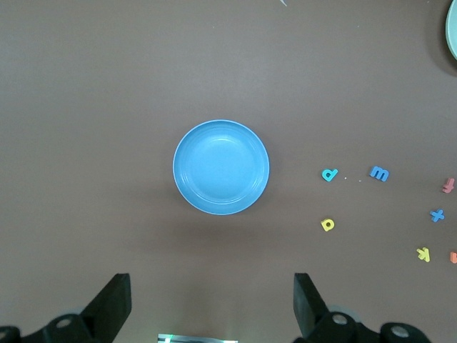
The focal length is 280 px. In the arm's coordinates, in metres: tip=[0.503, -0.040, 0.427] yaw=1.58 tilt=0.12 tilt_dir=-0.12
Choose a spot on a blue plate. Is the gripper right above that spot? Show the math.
Blue plate: at (221, 164)
Going straight down, the gripper lands at: (228, 161)
Offset right in the image ~ -0.016 m
Offset up in the image ~ -0.006 m
Image right, in the arm's axes = (cos(yaw), sin(yaw)) = (cos(1.58), sin(1.58)) = (-0.009, 1.000)
Image up, in the arm's axes = (-sin(yaw), cos(yaw)) = (-1.000, -0.009)
Move = offset right * image right + offset up * image up = -0.016 * (-0.009, 1.000) + (-0.006) * (-1.000, -0.009) = (0.006, -0.016) m
New position = tip + move = (0.503, -0.040) + (0.006, -0.016) = (0.509, -0.056) m
Length of the move = sqrt(0.006**2 + (-0.016)**2) = 0.017 m
Lined up (within 0.02 m)? 0.017 < 0.02, so yes
